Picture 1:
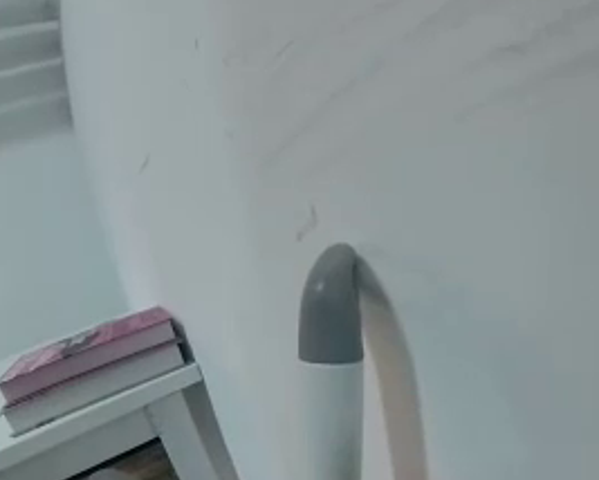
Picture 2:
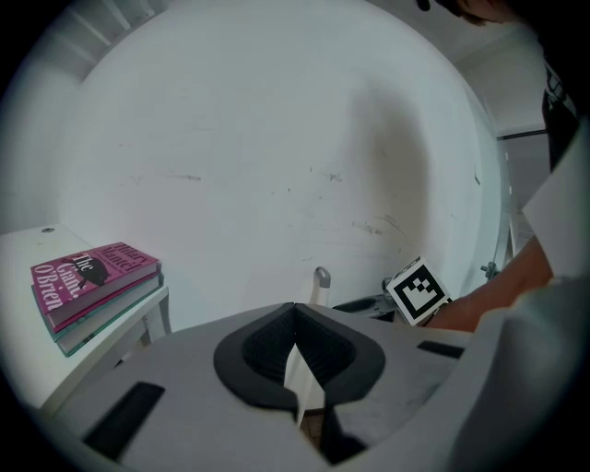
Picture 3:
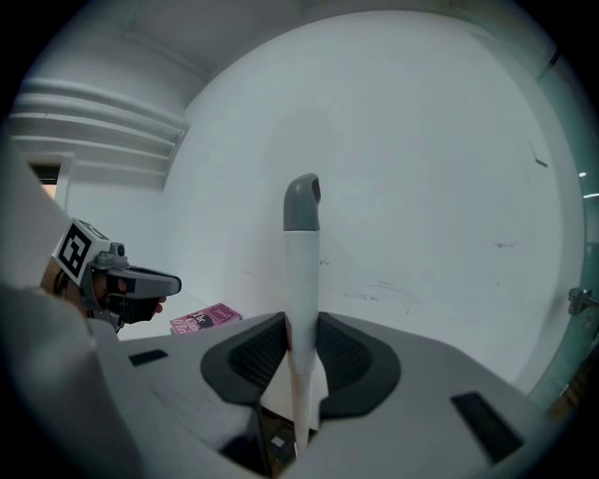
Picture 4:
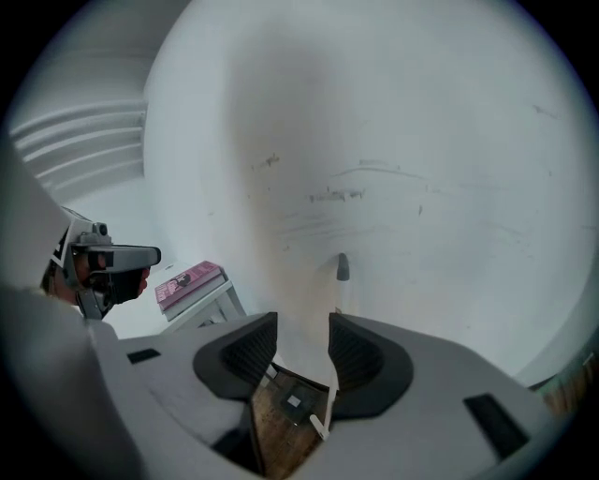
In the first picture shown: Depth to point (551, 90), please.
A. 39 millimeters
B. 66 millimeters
B
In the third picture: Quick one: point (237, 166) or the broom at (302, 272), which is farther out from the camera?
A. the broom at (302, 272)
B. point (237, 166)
B
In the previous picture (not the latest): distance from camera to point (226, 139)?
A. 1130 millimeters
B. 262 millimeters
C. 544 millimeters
C
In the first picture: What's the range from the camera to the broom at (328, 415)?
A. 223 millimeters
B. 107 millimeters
B
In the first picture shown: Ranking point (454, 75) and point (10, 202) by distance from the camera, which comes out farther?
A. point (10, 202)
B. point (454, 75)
A
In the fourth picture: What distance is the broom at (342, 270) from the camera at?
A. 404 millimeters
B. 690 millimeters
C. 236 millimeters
C
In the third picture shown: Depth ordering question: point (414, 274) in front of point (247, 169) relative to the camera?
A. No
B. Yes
B
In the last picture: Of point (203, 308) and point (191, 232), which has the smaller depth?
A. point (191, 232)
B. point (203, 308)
B
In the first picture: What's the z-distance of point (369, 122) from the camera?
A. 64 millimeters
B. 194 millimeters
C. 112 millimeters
C
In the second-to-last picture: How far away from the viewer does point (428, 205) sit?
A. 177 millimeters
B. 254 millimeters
B
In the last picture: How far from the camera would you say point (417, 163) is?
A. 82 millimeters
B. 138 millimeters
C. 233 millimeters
B
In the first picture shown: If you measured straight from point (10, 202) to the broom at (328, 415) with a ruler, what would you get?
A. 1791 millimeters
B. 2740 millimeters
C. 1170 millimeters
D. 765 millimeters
A
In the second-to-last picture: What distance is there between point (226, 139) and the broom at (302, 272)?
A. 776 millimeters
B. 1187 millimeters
A
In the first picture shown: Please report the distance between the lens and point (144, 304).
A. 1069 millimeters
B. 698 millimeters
B
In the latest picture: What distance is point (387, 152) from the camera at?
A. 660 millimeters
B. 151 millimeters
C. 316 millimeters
B
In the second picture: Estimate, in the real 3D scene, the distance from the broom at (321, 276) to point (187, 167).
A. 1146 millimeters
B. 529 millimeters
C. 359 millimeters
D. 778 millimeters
C
